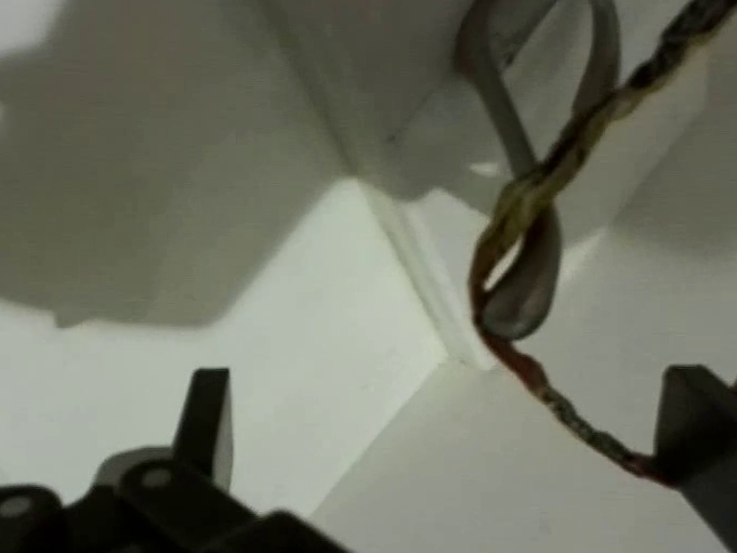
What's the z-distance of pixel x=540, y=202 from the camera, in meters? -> 0.159 m.
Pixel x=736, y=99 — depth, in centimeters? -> 30.6 cm.
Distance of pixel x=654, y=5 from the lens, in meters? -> 0.249 m.
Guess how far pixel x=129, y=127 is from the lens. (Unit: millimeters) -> 157 mm.
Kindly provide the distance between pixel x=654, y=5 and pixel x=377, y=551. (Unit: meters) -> 0.191 m.
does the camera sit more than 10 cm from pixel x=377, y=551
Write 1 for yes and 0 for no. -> 1
